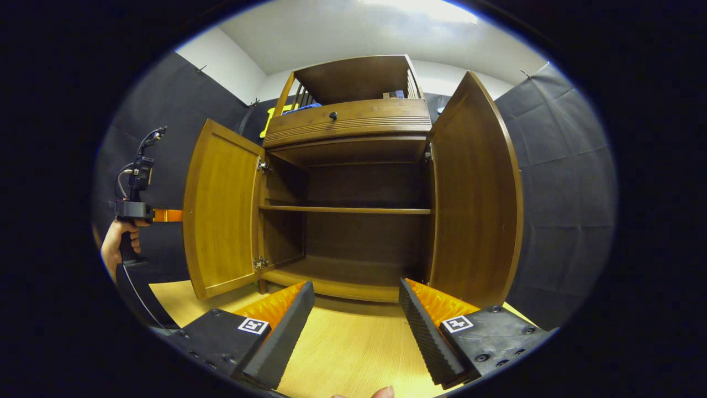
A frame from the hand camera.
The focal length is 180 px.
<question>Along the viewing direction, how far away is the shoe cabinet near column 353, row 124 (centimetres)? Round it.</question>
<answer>48 cm</answer>
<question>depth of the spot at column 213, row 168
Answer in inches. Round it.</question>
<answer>14 in</answer>
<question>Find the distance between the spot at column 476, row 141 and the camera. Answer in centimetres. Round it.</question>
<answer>20 cm</answer>
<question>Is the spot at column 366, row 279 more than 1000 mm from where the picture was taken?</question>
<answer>no</answer>
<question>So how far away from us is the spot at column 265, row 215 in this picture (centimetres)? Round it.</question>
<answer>58 cm</answer>
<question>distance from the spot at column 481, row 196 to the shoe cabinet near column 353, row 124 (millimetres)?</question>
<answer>418 mm</answer>
